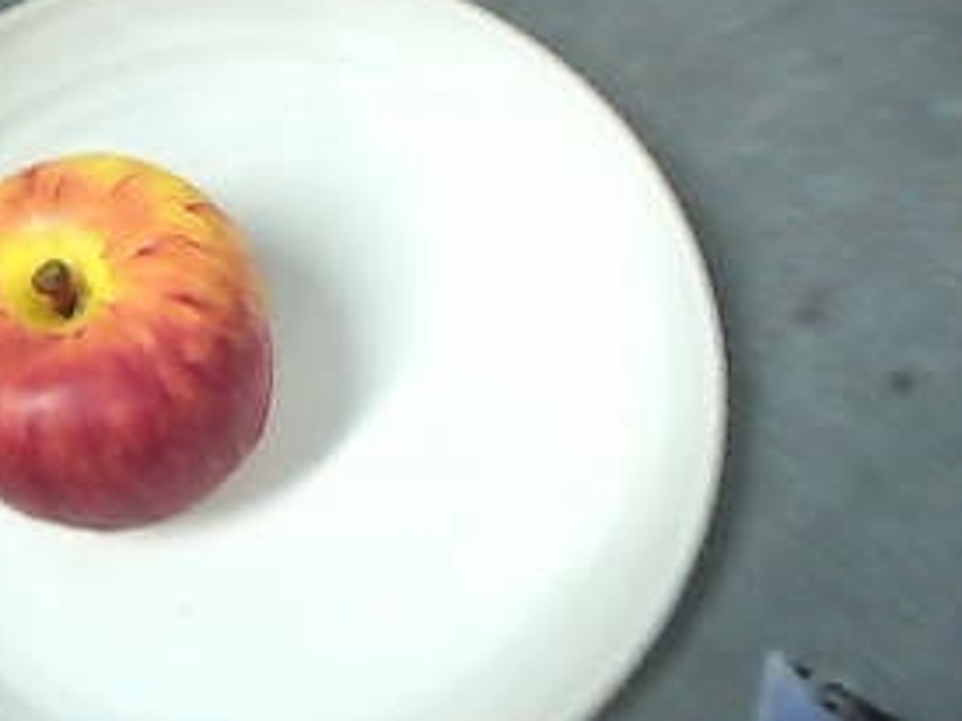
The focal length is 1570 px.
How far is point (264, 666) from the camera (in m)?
0.330
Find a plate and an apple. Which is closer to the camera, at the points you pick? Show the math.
Plate: pixel (285, 677), depth ≈ 32.9 cm
Apple: pixel (82, 309), depth ≈ 28.3 cm
Depths: 28.3 < 32.9
Closer to the camera: apple
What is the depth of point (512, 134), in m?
0.357
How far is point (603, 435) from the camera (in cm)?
33.9
